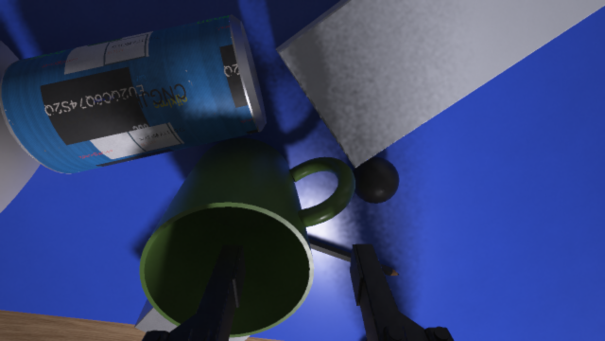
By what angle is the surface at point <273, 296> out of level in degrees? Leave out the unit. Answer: 90
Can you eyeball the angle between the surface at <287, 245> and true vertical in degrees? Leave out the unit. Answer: 1
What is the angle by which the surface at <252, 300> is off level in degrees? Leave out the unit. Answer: 90
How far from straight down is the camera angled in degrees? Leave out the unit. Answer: 24
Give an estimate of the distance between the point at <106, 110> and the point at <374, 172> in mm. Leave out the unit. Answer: 165
